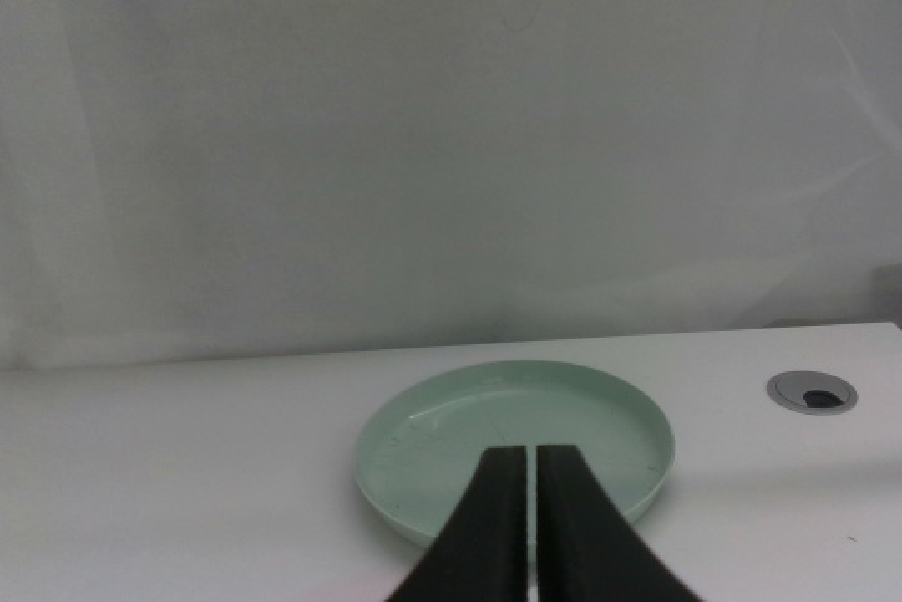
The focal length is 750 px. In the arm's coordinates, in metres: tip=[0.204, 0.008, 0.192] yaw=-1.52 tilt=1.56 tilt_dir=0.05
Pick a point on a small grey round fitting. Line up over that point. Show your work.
Small grey round fitting: pixel (819, 393)
Where the gripper would land: below the image
Error right in the image ≈ 0.194 m
Error up in the image ≈ 0.356 m
Image right, in the arm's axes = (cos(yaw), sin(yaw)) = (cos(-1.52), sin(-1.52)) = (0.051, -0.999)
Image up, in the arm's axes = (-sin(yaw), cos(yaw)) = (0.999, 0.051)
Move = error right × image right + error up × image up = 0.194 × (0.051, -0.999) + 0.356 × (0.999, 0.051) = (0.366, -0.176) m
Target = tip + move = (0.204, 0.008) + (0.366, -0.176) = (0.570, -0.168) m
Length of the move = √(0.366² + (-0.176)²) = 0.406 m
Lined up before the move (within 0.02 m)? 0.406 ≥ 0.02, so no
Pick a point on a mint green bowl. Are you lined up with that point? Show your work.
Mint green bowl: pixel (523, 402)
Where the gripper would land: below the image
Error right in the image ≈ -0.002 m
Error up in the image ≈ 0.350 m
Image right, in the arm's axes = (cos(yaw), sin(yaw)) = (cos(-1.52), sin(-1.52)) = (0.051, -0.999)
Image up, in the arm's axes = (-sin(yaw), cos(yaw)) = (0.999, 0.051)
Move = error right × image right + error up × image up = -0.002 × (0.051, -0.999) + 0.350 × (0.999, 0.051) = (0.350, 0.020) m
Target = tip + move = (0.204, 0.008) + (0.350, 0.020) = (0.554, 0.028) m
Length of the move = √(0.350² + 0.020²) = 0.351 m
Lined up (within 0.02 m)? 0.351 ≥ 0.02, so no
